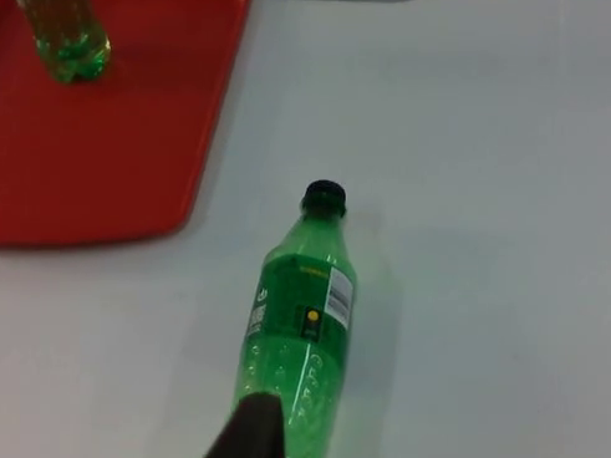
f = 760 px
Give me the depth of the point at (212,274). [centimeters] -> 53.0 centimeters
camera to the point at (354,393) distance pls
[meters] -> 0.460 meters
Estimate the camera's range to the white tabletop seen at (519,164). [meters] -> 0.581 meters
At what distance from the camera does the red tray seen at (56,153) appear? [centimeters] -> 62.3 centimeters
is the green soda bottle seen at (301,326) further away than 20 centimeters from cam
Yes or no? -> yes
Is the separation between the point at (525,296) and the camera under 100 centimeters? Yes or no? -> yes
